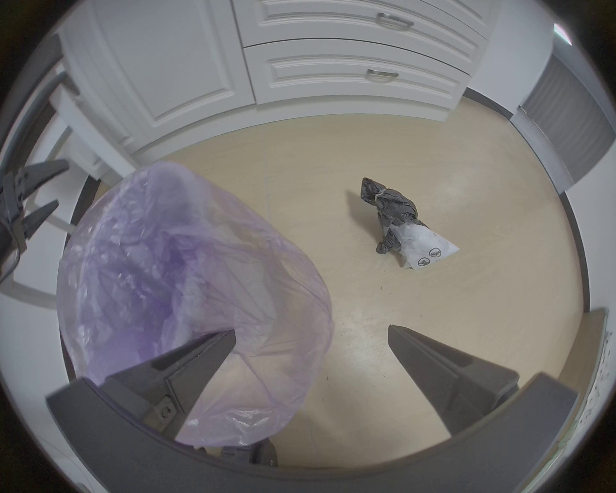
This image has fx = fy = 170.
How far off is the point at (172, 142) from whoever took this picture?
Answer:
43.2 centimetres
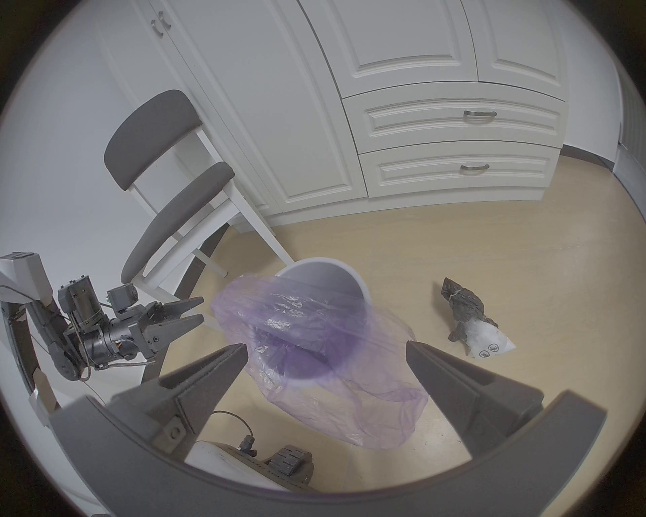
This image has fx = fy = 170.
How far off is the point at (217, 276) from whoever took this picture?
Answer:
86.6 centimetres
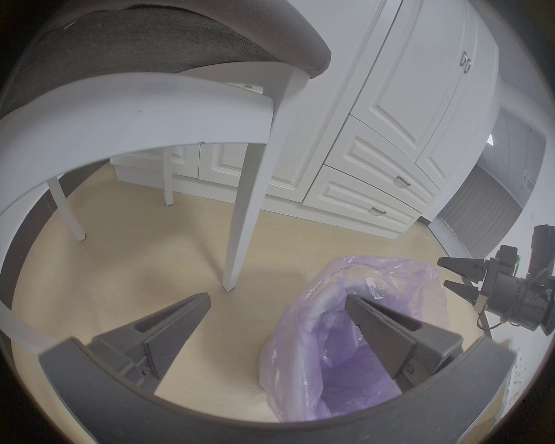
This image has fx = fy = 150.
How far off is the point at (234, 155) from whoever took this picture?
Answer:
44.3 centimetres
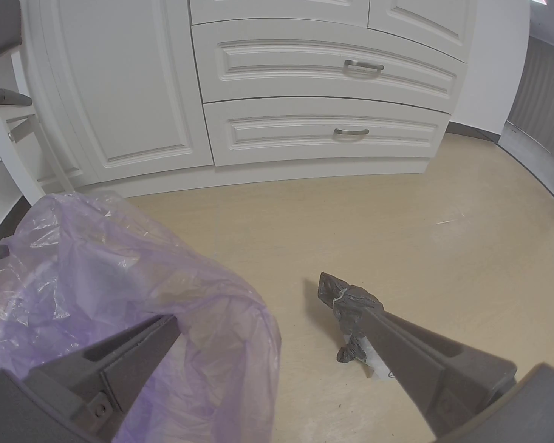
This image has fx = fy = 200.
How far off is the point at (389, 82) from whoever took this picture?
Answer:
41.2 centimetres
